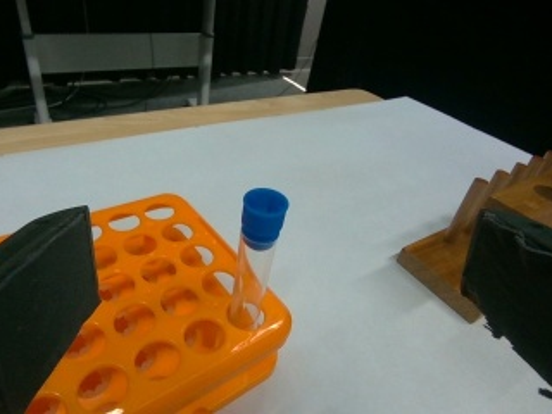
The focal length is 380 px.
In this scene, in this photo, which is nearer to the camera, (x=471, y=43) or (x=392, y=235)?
(x=392, y=235)

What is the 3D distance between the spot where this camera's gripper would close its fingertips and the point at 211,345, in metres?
0.078

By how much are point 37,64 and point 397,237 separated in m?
1.566

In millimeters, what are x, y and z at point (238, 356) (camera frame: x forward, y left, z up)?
(160, 16, -64)

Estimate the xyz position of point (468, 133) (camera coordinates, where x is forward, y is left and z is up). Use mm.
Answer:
(568, -278, 107)

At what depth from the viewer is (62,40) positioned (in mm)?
1412

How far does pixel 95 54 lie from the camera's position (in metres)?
1.510

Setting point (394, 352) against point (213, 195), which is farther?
point (213, 195)

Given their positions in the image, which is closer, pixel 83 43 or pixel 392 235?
pixel 392 235

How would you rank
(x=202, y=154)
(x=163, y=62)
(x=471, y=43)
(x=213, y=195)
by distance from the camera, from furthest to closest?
(x=163, y=62)
(x=471, y=43)
(x=202, y=154)
(x=213, y=195)

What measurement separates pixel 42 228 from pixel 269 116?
1.614ft

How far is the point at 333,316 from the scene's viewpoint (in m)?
0.247

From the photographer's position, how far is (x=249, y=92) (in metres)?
2.283

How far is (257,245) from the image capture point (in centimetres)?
14.0

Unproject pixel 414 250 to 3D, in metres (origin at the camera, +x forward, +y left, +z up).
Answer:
(0.295, -0.105, -0.034)

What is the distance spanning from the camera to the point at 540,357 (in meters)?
0.071

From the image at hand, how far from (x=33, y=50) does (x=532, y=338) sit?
1702 mm

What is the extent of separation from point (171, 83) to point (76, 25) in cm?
64.0

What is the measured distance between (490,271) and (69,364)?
0.146 m

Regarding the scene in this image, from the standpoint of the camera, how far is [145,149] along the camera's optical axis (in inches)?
14.62

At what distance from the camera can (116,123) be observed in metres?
0.445

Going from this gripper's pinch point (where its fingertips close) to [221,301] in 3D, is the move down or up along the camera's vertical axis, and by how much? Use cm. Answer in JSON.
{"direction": "down", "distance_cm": 3.8}

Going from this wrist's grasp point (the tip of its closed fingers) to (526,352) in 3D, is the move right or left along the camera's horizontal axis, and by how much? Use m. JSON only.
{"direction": "right", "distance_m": 0.047}

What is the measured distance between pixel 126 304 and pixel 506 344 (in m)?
0.241

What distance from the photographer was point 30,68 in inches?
53.40

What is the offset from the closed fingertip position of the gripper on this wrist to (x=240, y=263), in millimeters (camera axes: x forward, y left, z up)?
(36, 14, -15)

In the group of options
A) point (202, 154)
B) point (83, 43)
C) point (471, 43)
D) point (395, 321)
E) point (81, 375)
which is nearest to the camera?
point (81, 375)
